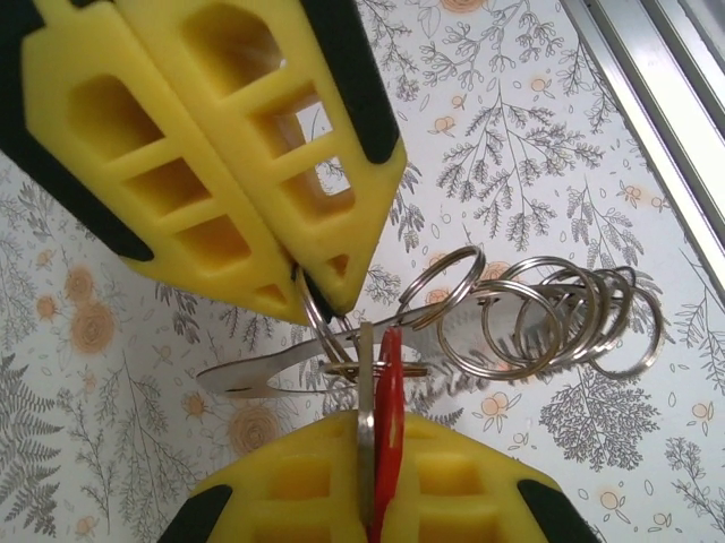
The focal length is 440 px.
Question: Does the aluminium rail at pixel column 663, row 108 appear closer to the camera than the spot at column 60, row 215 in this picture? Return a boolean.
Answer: True

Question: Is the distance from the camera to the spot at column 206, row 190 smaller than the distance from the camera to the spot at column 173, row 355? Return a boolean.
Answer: True

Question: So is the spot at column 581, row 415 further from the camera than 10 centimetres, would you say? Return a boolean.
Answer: True

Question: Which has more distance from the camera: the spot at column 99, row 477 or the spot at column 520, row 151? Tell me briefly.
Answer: The spot at column 99, row 477.

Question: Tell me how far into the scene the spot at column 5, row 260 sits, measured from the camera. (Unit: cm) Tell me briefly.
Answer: Roughly 40.6 centimetres.

